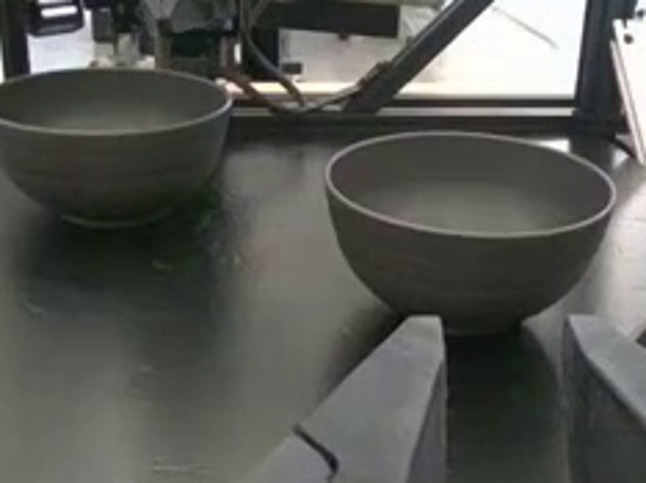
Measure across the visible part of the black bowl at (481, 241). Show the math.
Real size ≈ 12.3 cm
Edge pixels: (338, 233), (603, 233)
Size in the image = 603 - 338 = 265 px
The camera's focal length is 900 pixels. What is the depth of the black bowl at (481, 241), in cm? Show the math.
Distance = focal length · real size / size in the image = 900 · 12.3 / 265 = 41.8 cm
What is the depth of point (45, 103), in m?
0.601
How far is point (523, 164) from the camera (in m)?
0.525
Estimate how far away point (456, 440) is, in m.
0.384
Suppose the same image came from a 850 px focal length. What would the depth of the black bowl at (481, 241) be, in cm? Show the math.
Distance = focal length · real size / size in the image = 850 · 12.3 / 265 = 39.5 cm
